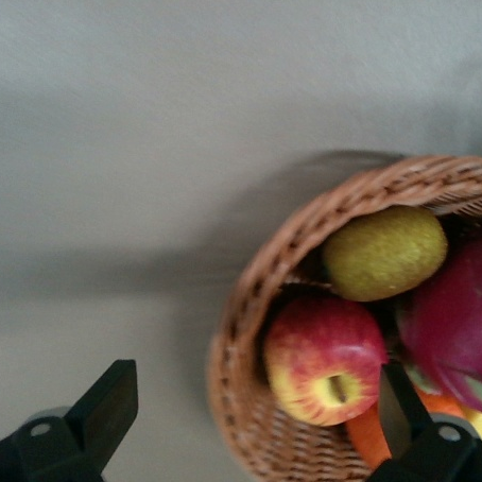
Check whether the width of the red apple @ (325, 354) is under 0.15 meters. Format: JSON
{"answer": true}
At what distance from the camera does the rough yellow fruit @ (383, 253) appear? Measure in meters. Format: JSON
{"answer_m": 0.206}
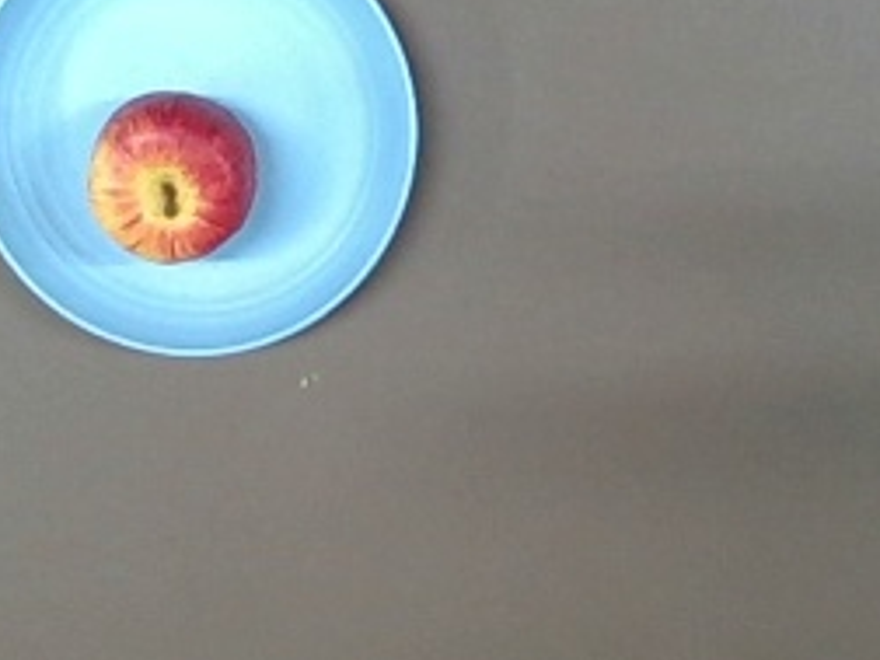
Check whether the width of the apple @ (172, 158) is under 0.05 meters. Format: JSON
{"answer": false}
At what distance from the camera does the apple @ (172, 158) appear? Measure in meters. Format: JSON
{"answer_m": 0.553}
